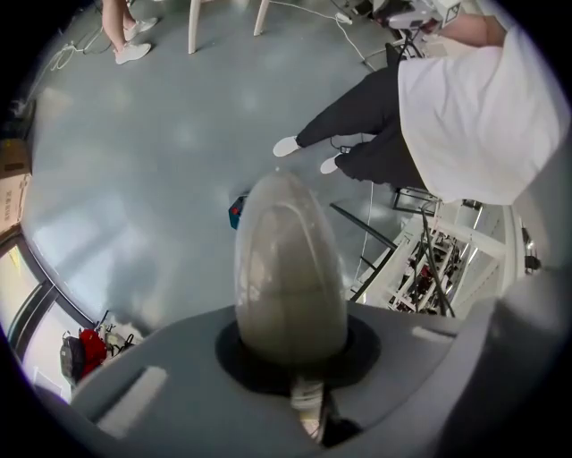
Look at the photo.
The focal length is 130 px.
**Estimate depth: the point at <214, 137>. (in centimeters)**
67 cm.

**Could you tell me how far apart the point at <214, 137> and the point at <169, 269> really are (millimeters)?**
996 mm.

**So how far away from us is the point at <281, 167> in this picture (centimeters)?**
93 cm.

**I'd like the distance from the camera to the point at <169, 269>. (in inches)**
32 in.

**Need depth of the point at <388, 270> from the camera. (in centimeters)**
69 cm.

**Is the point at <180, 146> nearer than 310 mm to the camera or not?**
No.

